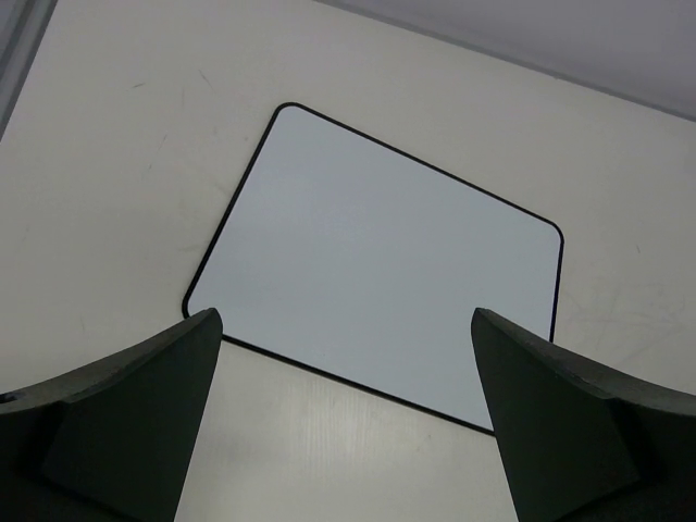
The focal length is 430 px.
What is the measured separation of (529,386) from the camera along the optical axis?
0.103 metres

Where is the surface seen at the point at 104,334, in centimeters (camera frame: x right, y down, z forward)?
(-22.9, 6.2, 39.4)

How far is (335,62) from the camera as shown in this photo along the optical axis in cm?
57.5

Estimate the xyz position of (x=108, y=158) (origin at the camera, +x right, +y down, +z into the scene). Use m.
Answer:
(-0.257, -0.116, 0.447)

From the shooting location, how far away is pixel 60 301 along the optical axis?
392 millimetres

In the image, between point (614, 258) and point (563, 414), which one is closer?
point (563, 414)

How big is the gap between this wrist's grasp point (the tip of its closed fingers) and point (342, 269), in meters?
0.329

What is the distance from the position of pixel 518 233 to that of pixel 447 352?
0.199 metres

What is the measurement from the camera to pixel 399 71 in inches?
23.68

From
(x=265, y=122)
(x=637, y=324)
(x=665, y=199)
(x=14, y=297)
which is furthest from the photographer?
(x=665, y=199)

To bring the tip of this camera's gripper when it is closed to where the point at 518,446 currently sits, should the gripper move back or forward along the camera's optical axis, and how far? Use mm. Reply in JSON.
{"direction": "back", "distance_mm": 40}

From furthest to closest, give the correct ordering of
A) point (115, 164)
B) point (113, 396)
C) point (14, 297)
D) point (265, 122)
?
1. point (265, 122)
2. point (115, 164)
3. point (14, 297)
4. point (113, 396)

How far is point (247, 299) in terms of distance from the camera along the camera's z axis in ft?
1.440

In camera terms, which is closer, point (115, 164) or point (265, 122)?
point (115, 164)

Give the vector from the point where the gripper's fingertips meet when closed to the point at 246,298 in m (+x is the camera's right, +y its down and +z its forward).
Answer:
(-0.106, 0.014, 0.290)

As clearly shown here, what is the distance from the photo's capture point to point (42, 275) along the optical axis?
395 millimetres

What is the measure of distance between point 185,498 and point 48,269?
247mm

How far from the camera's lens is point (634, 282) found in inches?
23.48

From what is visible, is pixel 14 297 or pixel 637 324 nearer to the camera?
pixel 14 297

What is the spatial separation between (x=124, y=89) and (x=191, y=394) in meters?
0.478

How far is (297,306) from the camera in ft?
1.480

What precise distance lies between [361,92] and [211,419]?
1.438 ft

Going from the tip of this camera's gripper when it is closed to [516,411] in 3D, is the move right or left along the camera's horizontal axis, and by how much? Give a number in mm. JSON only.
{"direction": "right", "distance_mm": 45}

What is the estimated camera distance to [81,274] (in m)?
0.404

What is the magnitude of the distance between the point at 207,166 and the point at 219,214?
2.36 inches

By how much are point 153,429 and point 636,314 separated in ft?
2.133

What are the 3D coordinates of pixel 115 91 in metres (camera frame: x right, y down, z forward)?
(-0.265, -0.198, 0.476)
